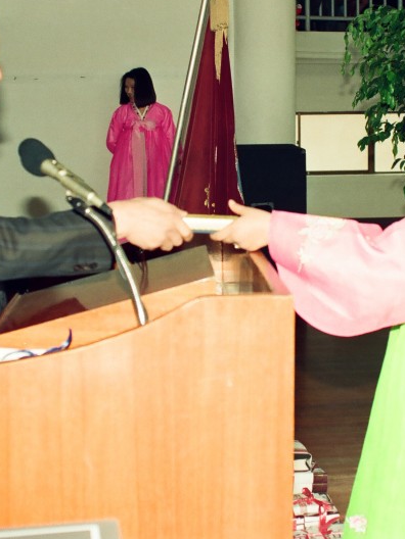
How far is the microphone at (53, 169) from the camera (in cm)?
120.7
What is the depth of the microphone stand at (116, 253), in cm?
122.9
